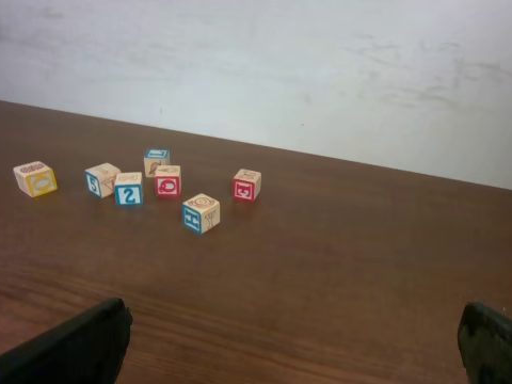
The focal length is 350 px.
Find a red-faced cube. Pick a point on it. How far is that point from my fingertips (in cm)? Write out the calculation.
Where the fingertips would meet: pixel (291, 317), depth ≈ 9.5 cm
Red-faced cube: pixel (169, 172), depth ≈ 44.9 cm
Ahead = object depth − fingertip depth = 44.9 − 9.5 = 35.4 cm
Right of the fingertips ≈ -16.0 cm
Down from the fingertips ≈ -5.9 cm
Distance = √(ahead² + right² + down²) = √(35.4² + (-16.0)² + (-5.9)²) = 39.3 cm
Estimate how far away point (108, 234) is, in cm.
37.7
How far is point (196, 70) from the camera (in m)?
0.59
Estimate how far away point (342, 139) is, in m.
0.61
